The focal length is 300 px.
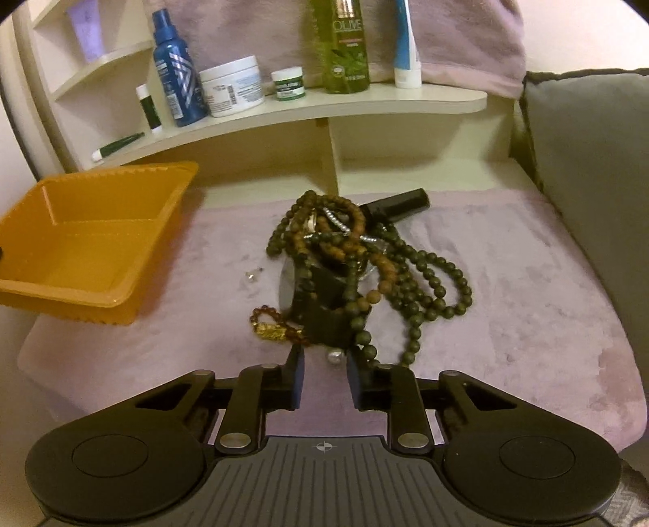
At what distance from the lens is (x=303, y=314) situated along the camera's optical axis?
0.609 ft

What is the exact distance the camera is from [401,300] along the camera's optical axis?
0.641 ft

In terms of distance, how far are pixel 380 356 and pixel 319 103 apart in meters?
0.223

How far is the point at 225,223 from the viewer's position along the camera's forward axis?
30.2 cm

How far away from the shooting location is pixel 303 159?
0.381 metres

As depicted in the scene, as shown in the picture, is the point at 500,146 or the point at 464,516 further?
the point at 500,146

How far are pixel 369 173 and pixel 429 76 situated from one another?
0.139 meters

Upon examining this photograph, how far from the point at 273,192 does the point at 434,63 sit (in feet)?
0.789

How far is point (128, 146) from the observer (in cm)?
31.5

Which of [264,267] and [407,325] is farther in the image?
[264,267]

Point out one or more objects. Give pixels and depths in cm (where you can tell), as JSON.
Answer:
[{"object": "tangled bead necklaces", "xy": [365, 259]}, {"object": "tall green bottle", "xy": [341, 44], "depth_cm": 21.9}]

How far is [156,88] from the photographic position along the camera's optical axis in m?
0.301

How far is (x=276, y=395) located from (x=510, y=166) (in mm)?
395

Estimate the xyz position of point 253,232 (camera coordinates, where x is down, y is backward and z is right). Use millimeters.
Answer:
(-44, -281, -66)

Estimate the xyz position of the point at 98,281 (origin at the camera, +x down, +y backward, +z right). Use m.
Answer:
(0.002, -0.269, -0.249)

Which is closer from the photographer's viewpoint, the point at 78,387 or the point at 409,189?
the point at 78,387

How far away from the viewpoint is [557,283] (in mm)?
185

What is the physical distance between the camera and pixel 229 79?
246 mm
